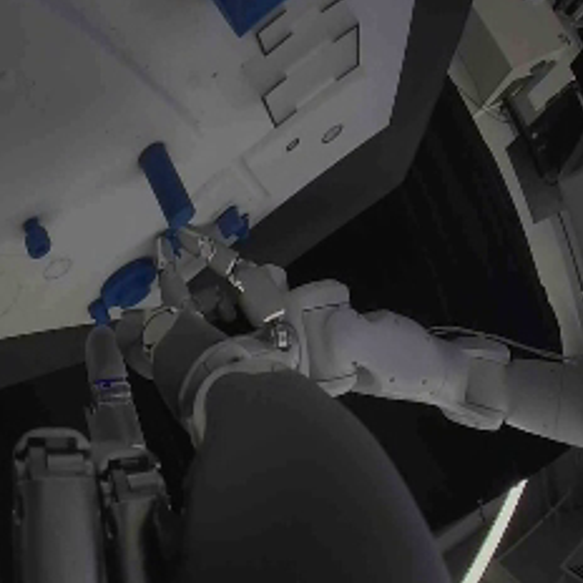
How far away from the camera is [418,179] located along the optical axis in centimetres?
136.5

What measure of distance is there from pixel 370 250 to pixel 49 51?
1363 mm

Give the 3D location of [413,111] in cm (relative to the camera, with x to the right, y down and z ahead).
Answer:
(16.0, -18.5, 42.4)

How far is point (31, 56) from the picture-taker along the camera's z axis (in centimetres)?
8.6

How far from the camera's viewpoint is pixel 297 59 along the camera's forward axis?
18.7cm

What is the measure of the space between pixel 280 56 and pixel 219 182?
0.114 metres

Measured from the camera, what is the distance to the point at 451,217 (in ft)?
4.441

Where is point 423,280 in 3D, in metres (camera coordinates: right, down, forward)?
(0.533, -0.055, 1.373)

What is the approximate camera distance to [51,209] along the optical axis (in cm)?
14.8

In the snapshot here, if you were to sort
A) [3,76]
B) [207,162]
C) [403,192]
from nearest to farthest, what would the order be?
[3,76], [207,162], [403,192]

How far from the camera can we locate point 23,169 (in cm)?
11.6

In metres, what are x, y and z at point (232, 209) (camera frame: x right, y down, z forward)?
(-0.053, -0.063, 0.320)

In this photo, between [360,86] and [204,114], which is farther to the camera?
[360,86]

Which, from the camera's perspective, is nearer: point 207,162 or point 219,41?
point 219,41

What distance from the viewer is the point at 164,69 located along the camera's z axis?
0.153 meters

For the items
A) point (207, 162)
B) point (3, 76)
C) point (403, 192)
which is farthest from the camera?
point (403, 192)

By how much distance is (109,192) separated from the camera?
176 mm

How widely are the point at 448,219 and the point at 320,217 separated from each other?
95.6cm

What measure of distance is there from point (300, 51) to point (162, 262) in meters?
0.197

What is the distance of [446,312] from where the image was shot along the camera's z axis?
1362mm

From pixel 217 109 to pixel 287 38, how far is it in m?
0.058

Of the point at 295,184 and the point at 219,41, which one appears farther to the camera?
the point at 295,184

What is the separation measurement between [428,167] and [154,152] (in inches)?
54.61
